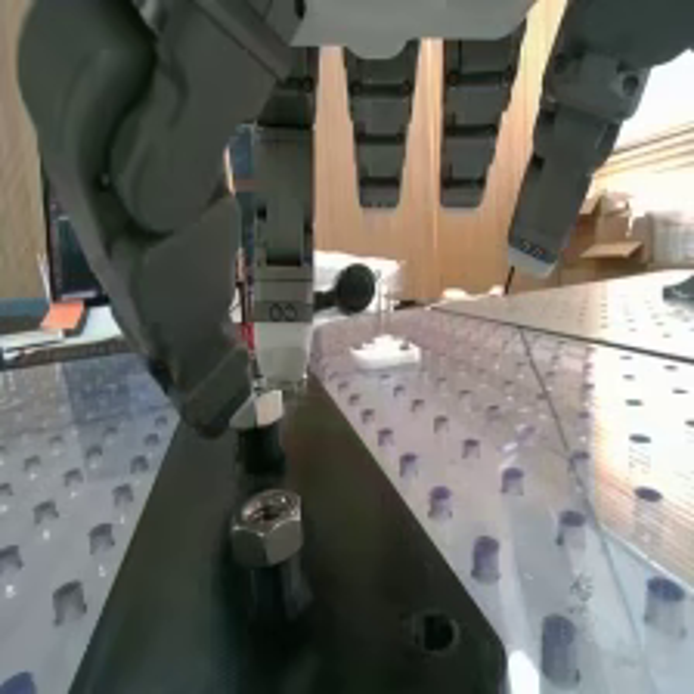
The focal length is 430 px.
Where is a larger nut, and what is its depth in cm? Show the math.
Location: (267, 531)
Edges: (267, 491), (267, 565)
Span in pixels = 565 - 491 = 74 px
Real span ≈ 1.3 cm
Distance from the camera = focal length · real span / span in pixels = 430 · 1.3 / 74 = 7.6 cm
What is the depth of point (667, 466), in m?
0.127
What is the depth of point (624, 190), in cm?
265.1
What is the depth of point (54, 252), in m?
1.022
